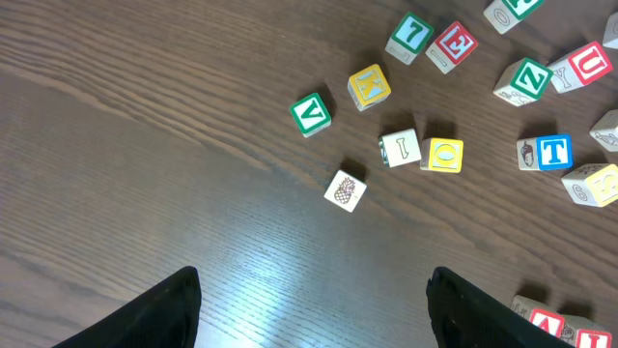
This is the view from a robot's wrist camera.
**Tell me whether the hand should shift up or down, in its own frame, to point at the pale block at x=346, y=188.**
Down

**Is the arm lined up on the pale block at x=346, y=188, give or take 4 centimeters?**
No

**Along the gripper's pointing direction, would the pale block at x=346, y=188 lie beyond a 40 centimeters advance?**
No

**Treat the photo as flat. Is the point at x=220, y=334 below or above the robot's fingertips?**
Below

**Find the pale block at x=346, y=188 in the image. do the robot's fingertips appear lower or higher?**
Lower

